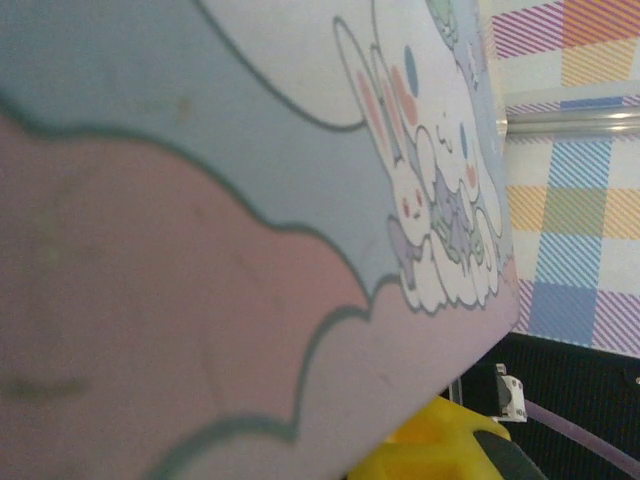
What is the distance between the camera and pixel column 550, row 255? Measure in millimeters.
Estimated at 666 millimeters.
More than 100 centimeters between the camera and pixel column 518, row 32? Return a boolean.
False
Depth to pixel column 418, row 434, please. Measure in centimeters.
6.3 centimeters, roughly.
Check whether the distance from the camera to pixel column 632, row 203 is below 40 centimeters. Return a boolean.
False
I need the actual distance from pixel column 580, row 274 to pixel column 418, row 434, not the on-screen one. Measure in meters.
Just about 0.709 meters.
